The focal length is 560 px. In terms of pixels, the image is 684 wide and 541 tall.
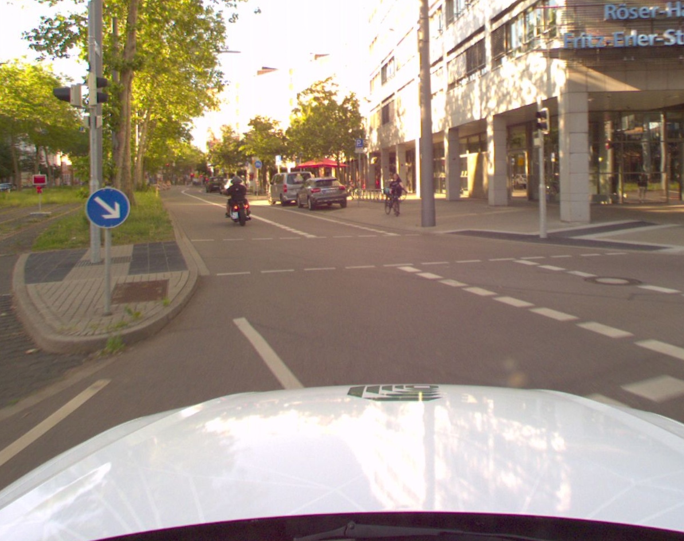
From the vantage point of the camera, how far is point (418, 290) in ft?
21.1

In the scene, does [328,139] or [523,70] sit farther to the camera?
[328,139]

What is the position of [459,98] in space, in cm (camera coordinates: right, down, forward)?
(562, -794, 2503)

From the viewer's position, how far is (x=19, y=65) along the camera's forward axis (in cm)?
5982

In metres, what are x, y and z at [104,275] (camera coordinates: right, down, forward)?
(-3.00, 0.02, 7.50)

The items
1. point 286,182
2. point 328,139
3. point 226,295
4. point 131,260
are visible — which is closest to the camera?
point 226,295

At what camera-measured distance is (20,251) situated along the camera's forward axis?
445 inches

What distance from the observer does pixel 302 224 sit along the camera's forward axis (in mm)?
15349

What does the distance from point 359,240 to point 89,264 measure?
16.3ft

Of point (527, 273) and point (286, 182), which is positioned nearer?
point (527, 273)

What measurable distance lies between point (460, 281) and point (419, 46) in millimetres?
11702

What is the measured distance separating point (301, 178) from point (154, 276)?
24111 millimetres

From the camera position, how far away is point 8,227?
17680 millimetres

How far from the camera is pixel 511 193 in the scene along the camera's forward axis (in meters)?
25.1

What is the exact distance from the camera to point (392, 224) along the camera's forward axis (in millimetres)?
15620

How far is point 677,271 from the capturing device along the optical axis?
7.40 m

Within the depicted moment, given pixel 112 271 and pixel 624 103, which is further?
pixel 624 103

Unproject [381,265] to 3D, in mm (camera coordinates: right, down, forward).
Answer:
(611, -95, 8167)

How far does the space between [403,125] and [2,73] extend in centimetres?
3812

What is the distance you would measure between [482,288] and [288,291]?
2214mm

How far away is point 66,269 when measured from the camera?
805cm

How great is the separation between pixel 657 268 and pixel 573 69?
32.8 ft

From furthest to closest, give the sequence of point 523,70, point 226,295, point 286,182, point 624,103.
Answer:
point 286,182 > point 624,103 > point 523,70 > point 226,295
